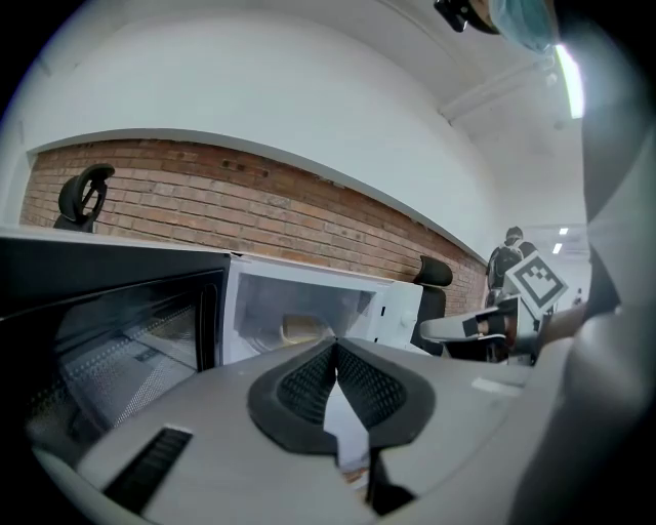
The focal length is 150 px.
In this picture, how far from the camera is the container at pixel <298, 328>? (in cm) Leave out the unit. 32.9
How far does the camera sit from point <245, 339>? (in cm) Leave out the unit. 31.4
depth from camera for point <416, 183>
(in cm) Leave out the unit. 82.5
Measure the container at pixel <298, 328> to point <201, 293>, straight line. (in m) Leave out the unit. 0.226
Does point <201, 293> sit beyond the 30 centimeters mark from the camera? no
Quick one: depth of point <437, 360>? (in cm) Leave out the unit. 6.1
